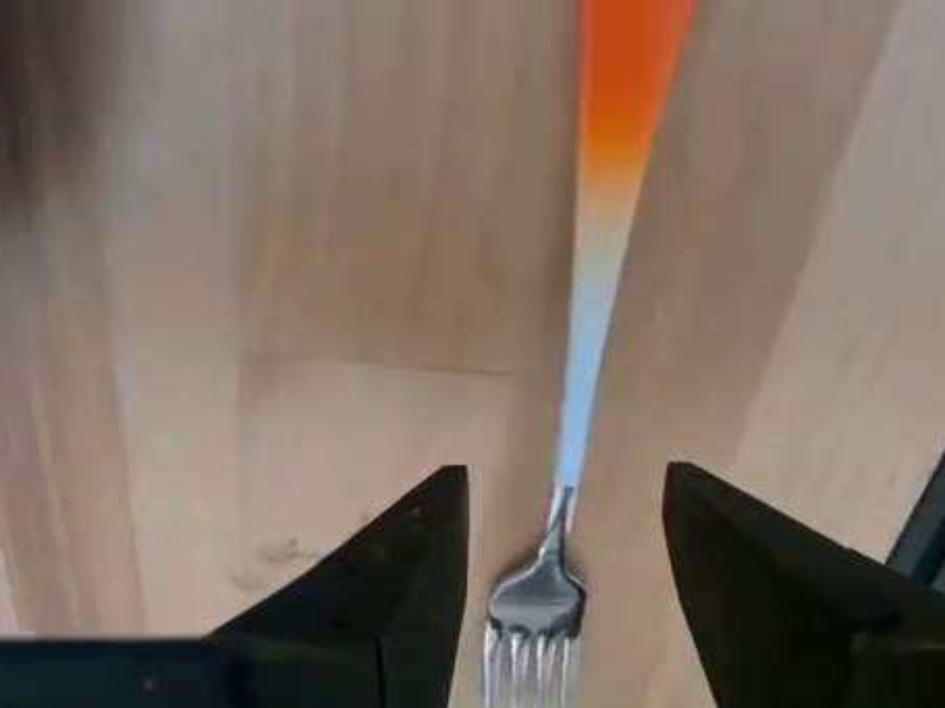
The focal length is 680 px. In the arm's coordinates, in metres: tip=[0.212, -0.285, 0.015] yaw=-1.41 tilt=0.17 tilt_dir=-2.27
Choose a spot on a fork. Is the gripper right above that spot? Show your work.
Fork: pixel (582, 395)
Spot straight below the gripper: (541, 413)
Error right in the picture ≈ 0.009 m
Error up in the picture ≈ 0.004 m
Picture right, in the arm's axes = (cos(yaw), sin(yaw)) = (cos(-1.41), sin(-1.41)) = (0.160, -0.987)
Picture up, in the arm's axes = (-sin(yaw), cos(yaw)) = (0.987, 0.160)
Move = error right · picture right + error up · picture up = 0.009 · (0.160, -0.987) + 0.004 · (0.987, 0.160) = (0.005, -0.008) m
Target = tip + move = (0.212, -0.285) + (0.005, -0.008) = (0.217, -0.293) m
Length of the move = √(0.005² + (-0.008)²) = 0.009 m
Lined up (within 0.02 m)? 0.009 < 0.02, so yes
